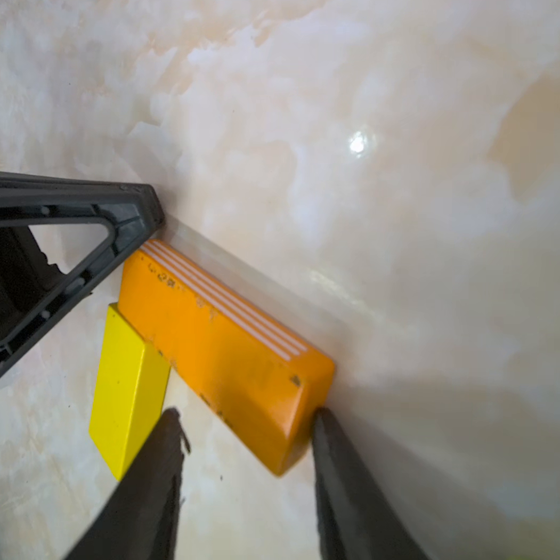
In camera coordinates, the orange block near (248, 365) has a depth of 9.5 cm.
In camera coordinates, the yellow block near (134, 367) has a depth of 13.3 cm.
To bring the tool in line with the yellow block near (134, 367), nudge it left.
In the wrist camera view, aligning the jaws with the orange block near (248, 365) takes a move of 0.2 cm to the left and 1.6 cm up.
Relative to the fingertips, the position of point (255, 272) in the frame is higher.
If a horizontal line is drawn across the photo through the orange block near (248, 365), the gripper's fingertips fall below it.
